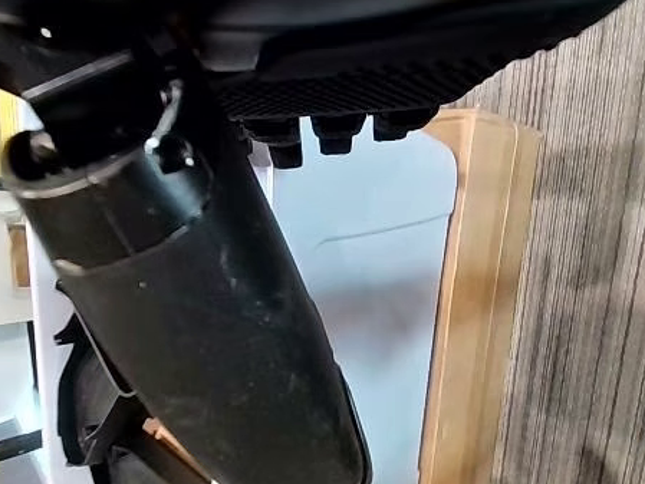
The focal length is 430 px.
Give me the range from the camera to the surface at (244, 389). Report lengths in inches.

2.4 inches, roughly.

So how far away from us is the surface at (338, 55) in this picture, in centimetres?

Roughly 5.7 centimetres.

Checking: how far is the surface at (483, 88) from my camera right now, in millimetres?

625 millimetres from the camera.

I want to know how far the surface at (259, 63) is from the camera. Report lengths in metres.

Its depth is about 0.056 metres.

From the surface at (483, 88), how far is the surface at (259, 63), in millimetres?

That's roughly 639 millimetres.

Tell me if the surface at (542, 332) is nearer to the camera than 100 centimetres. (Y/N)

Y

